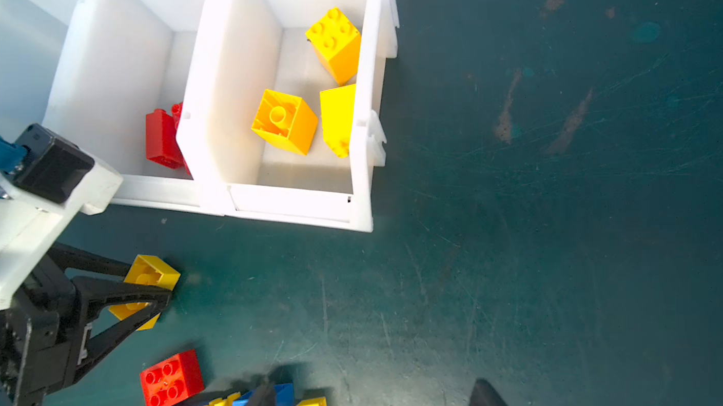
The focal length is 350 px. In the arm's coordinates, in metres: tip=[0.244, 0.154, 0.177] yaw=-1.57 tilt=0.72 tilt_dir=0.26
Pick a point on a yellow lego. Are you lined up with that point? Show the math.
Yellow lego: pixel (334, 35)
Where the gripper would land if it went straight down: (411, 335)
Error right in the image ~ -0.049 m
Error up in the image ~ 0.211 m
Image right, in the arm's axes = (cos(yaw), sin(yaw)) = (cos(-1.57), sin(-1.57)) = (0.001, -1.000)
Image up, in the arm's axes = (-sin(yaw), cos(yaw)) = (1.000, 0.001)
Move = error right * image right + error up * image up = -0.049 * (0.001, -1.000) + 0.211 * (1.000, 0.001) = (0.211, 0.049) m
New position = tip + move = (0.244, 0.154) + (0.211, 0.049) = (0.455, 0.203) m
Distance to move = sqrt(0.211**2 + 0.049**2) = 0.217 m
Lined up (within 0.02 m)? 0.217 >= 0.02, so no
